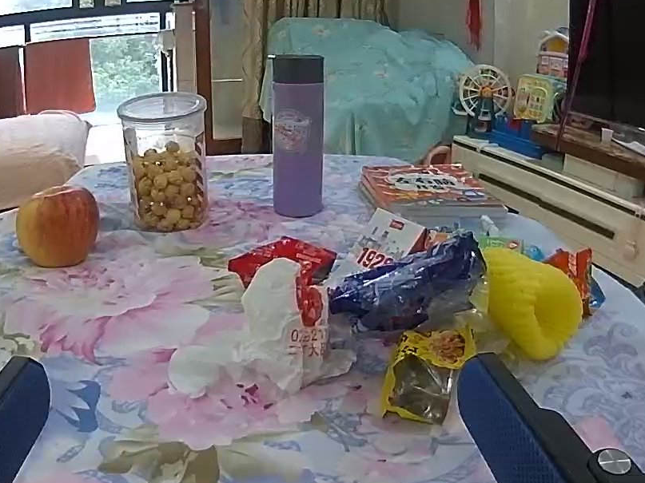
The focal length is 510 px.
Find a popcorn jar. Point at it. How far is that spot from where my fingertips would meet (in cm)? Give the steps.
Where the fingertips would meet: pixel (250, 354), depth ≈ 13.1 cm
Popcorn jar: pixel (161, 123), depth ≈ 56.6 cm
Forward = object depth - fingertip depth = 56.6 - 13.1 = 43.5 cm
Right of the fingertips ≈ -10.3 cm
Down from the fingertips ≈ -14.8 cm
Distance = sqrt(forward^2 + right^2 + down^2) = sqrt(43.5^2 + (-10.3)^2 + (-14.8)^2) = 47.1 cm
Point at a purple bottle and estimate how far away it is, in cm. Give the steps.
Pixel: (298, 76)
Opposite edges: (272, 135), (323, 135)
Size in pixels = 323 - 272 = 51 px
Physical size ≈ 6.1 cm
Depth = focal length * physical size / size in pixels = 510 * 6.1 / 51 = 61.0 cm
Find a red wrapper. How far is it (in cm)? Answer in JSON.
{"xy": [316, 260], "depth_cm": 42.2}
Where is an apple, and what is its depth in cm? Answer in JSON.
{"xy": [58, 220], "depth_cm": 51.9}
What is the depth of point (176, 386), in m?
0.351
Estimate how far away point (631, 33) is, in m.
1.326
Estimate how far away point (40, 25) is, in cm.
318.7
